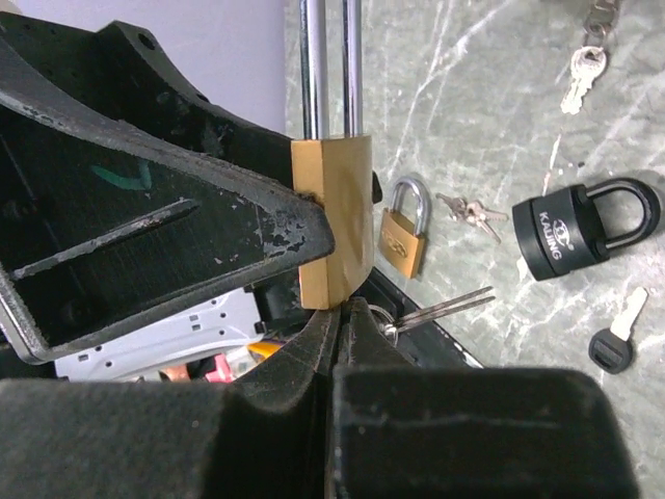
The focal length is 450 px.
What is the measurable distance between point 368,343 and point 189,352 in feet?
1.38

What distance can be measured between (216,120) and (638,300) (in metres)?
0.27

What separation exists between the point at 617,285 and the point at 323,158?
252 millimetres

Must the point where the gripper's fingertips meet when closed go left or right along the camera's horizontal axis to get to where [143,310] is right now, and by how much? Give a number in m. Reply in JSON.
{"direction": "left", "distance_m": 0.055}

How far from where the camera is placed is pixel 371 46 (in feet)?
1.57

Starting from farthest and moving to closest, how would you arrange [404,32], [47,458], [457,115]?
[404,32] → [457,115] → [47,458]

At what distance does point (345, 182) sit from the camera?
0.13 m

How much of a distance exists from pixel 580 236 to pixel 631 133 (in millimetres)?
67

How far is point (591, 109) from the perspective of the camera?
27.1 centimetres

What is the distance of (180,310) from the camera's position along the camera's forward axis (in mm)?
122

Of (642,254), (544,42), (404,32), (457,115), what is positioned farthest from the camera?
(404,32)

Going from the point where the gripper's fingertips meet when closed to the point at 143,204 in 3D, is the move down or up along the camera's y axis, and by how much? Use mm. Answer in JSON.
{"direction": "up", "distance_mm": 30}

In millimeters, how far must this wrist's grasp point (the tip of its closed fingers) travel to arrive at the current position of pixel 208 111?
90

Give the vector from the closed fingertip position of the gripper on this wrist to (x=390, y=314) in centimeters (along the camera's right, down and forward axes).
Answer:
(6.4, 5.9, 38.2)

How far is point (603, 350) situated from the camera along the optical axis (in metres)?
0.29

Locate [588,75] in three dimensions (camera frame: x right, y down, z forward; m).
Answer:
(0.160, -0.109, 0.268)

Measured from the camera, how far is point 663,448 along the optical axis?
0.27 meters

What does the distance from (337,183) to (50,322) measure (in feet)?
0.27

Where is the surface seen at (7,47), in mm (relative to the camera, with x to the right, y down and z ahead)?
(-83, -52, 121)

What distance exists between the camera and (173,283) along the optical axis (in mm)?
124

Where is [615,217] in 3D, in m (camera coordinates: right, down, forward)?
(0.178, -0.020, 0.269)

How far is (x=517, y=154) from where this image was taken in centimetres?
33.0

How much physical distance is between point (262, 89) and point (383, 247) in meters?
0.37

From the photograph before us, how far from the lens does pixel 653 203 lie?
238 mm

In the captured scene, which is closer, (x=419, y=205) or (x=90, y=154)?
(x=90, y=154)

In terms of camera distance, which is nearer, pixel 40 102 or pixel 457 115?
pixel 40 102

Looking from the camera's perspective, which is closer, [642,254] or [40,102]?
[40,102]
